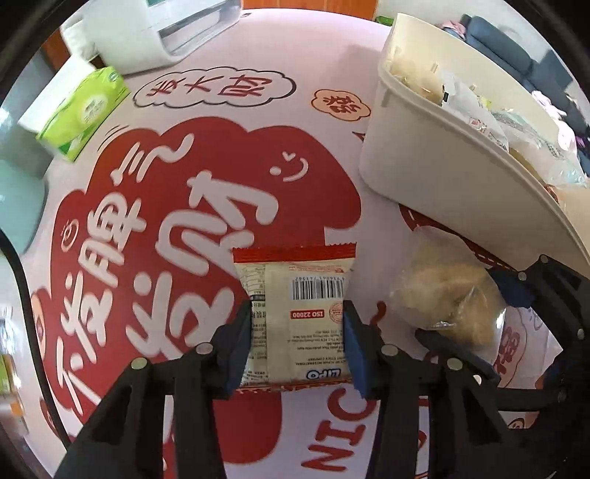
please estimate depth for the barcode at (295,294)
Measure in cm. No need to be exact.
Depth: 11 centimeters.
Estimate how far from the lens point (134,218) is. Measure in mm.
142 millimeters.
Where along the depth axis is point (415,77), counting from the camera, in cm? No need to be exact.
Close to 15 centimeters.
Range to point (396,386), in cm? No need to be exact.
Depth: 6 centimeters.
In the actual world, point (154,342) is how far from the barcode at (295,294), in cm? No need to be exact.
Best guess: 10 centimeters.
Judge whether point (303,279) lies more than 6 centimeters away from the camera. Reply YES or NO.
YES
